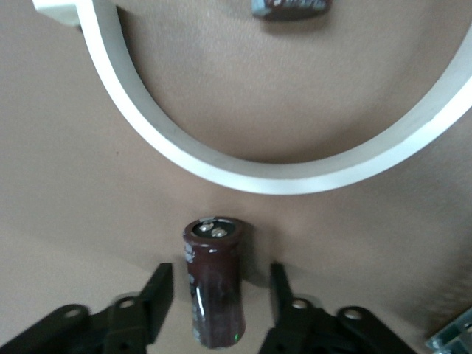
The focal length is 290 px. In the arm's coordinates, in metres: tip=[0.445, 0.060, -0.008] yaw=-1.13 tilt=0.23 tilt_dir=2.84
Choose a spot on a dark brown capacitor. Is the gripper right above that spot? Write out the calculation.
Dark brown capacitor: pixel (214, 284)
Where the gripper would land: (220, 288)
Offset right in the picture ≈ 0.003 m
Offset up in the picture ≈ 0.021 m
Picture right, in the arm's axes = (cos(yaw), sin(yaw)) = (cos(-1.13), sin(-1.13)) = (0.427, -0.904)
Picture up, in the arm's axes = (-sin(yaw), cos(yaw)) = (0.904, 0.427)
Move = offset right · picture right + offset up · picture up = 0.003 · (0.427, -0.904) + 0.021 · (0.904, 0.427) = (0.020, 0.006) m
New position = tip + move = (0.445, 0.060) + (0.020, 0.006) = (0.465, 0.066) m
Distance to move = √(0.020² + 0.006²) = 0.021 m
Lined up (within 0.02 m)? 0.021 ≥ 0.02, so no
